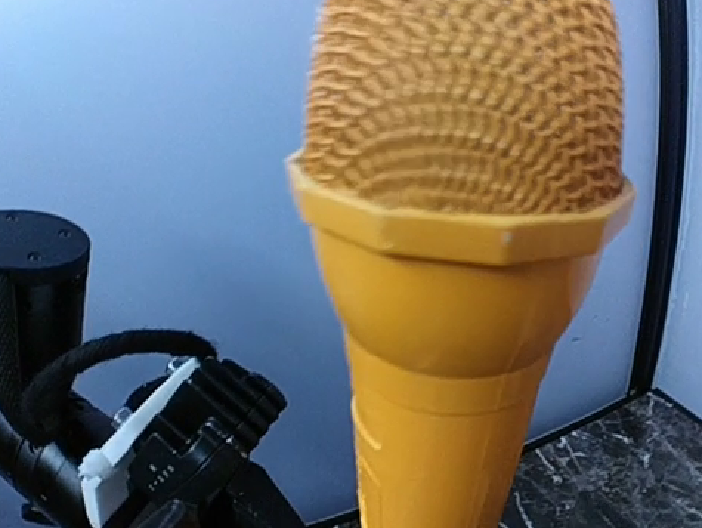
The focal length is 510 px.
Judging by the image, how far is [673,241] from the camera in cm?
61.2

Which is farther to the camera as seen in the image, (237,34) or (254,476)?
(237,34)

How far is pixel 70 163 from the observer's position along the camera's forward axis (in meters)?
0.390

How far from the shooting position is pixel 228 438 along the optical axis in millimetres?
115

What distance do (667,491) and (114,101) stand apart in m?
0.723

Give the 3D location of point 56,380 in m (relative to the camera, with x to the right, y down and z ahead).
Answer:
(-0.111, 0.043, 0.166)

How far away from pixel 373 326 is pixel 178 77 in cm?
40.1

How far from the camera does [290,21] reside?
409 millimetres

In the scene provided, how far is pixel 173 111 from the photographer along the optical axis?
405mm

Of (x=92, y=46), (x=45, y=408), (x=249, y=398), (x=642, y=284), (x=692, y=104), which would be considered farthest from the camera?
(x=642, y=284)

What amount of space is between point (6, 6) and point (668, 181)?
2.536 feet

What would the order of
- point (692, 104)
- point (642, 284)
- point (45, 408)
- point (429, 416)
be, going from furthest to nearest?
point (642, 284) → point (692, 104) → point (45, 408) → point (429, 416)

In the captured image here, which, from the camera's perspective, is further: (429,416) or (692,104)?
(692,104)

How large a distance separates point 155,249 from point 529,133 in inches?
17.00

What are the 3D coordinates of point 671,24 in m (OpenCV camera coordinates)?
(0.402, -0.310, 0.505)

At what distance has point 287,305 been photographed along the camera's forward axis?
0.493 m

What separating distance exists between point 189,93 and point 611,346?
25.37 inches

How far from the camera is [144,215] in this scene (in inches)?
16.71

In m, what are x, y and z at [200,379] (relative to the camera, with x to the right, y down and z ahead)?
(-0.038, 0.029, 0.121)

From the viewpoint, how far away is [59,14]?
1.134 feet

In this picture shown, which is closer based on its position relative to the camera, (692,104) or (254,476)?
(254,476)

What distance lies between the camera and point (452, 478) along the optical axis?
75 mm

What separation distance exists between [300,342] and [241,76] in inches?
10.39
